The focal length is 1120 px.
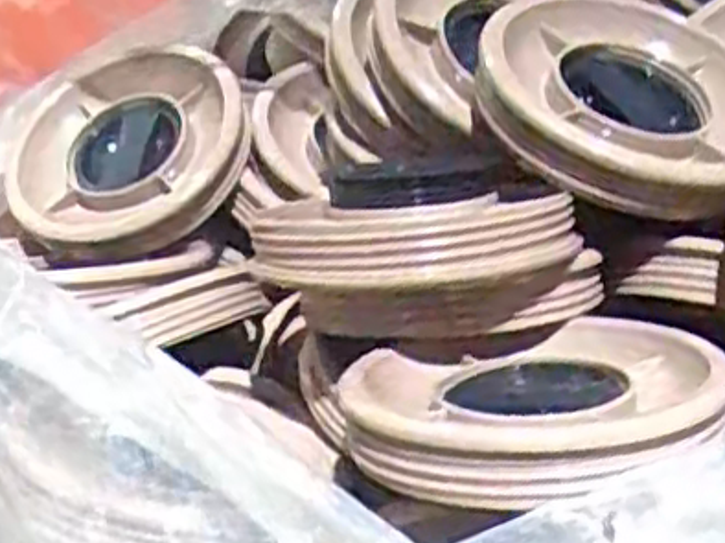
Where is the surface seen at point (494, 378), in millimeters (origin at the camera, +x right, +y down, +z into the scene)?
(46, 37, 392)

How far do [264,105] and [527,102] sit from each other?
7.20 inches

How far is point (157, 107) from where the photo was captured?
22.21 inches

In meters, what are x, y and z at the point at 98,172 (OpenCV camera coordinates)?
(-0.137, -0.052, 0.582)

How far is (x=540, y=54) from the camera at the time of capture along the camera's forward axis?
1.461 ft

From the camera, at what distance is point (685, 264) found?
416 millimetres

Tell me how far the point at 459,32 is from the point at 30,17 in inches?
9.86

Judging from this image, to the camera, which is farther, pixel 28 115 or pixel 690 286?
pixel 28 115

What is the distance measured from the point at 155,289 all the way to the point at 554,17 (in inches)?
7.86

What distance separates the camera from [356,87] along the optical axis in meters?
0.49

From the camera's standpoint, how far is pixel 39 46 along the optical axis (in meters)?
0.62

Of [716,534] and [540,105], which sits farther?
[540,105]

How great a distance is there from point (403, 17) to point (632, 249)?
0.14 metres

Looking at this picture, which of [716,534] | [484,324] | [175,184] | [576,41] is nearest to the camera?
[716,534]

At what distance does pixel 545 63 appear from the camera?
1.467 ft

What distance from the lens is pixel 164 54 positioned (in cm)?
58.3

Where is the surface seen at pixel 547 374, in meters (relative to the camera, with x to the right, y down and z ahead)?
(0.064, 0.036, 0.387)

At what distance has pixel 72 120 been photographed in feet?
1.93

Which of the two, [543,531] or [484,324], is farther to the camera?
[484,324]

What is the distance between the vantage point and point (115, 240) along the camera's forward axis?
51.1 cm

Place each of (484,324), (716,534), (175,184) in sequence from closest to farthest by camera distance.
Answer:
1. (716,534)
2. (484,324)
3. (175,184)

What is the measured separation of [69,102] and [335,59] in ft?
0.52

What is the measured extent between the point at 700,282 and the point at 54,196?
0.32 metres
